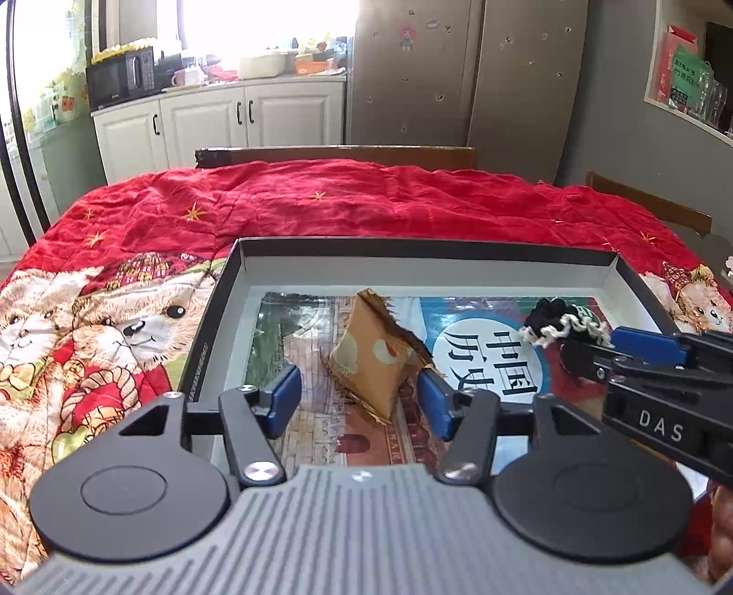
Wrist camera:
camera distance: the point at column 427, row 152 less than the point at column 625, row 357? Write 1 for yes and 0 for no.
0
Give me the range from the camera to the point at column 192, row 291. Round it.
roughly 23 centimetres
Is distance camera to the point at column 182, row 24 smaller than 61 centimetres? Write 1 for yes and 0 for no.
0
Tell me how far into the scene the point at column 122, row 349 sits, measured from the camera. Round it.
roughly 19 centimetres
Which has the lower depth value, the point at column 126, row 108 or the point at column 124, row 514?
the point at column 124, row 514
